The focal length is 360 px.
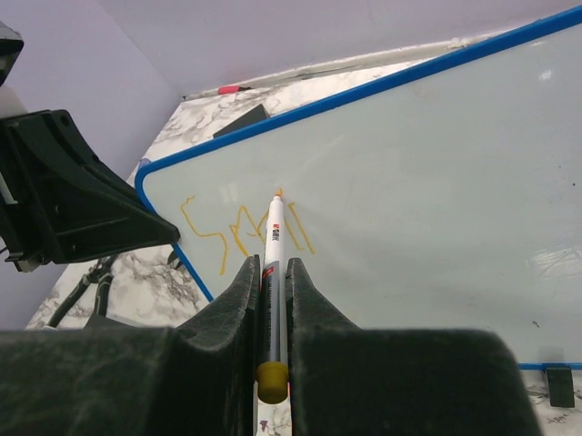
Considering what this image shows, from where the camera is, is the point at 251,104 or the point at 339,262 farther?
the point at 251,104

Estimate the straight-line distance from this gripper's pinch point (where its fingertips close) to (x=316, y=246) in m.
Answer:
0.086

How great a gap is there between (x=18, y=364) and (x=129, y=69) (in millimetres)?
861

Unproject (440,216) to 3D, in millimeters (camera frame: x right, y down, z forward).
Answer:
(82, -2, 199)

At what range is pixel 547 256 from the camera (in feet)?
0.641

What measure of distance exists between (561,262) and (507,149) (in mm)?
76

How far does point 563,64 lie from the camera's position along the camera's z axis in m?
0.149

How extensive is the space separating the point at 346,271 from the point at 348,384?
0.208 meters

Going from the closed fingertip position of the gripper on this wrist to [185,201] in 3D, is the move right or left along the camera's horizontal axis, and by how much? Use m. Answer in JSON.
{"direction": "left", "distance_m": 0.068}

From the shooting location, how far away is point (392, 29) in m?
0.527

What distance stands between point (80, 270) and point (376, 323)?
0.562m

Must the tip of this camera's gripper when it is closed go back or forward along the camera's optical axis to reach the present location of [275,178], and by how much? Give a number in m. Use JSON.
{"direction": "forward", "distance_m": 0.064}

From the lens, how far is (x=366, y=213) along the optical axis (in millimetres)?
209

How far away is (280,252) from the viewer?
0.508 ft

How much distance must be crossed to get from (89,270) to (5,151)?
0.422 metres

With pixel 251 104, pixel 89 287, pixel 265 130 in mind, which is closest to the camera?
pixel 265 130

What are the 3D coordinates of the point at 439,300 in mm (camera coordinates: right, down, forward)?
(94, 51, 228)

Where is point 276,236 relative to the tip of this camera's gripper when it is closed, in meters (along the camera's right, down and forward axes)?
(-0.002, -0.012, 0.019)

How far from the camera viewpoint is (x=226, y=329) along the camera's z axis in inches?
3.14

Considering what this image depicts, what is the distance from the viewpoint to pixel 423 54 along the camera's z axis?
510 mm

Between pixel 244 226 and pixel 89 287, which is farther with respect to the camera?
pixel 89 287

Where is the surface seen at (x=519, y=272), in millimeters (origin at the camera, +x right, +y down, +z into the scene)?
(131, 30, 204)

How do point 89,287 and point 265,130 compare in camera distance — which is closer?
point 265,130

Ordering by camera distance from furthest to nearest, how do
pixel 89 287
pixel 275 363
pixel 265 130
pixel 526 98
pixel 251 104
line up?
1. pixel 251 104
2. pixel 89 287
3. pixel 265 130
4. pixel 526 98
5. pixel 275 363

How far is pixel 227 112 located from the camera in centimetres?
68.0

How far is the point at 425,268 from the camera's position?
21.9 cm
